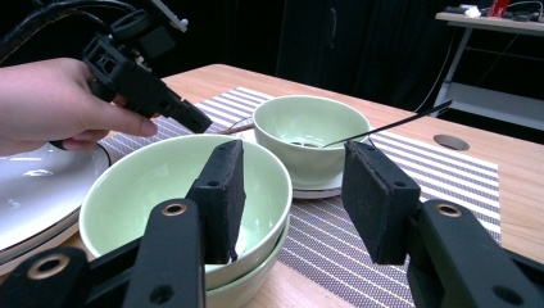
From the camera, how far is the surface at (489,90) (mm)? No need to be exact.
Answer:
1540 mm
Give the range difference of the surface at (497,139) relative to the surface at (356,204). Give it in mm. No need to be exact.
Answer:
347 mm
Need to know the nearer one: the surface at (51,27) or the surface at (306,150).
Answer:
The surface at (306,150)
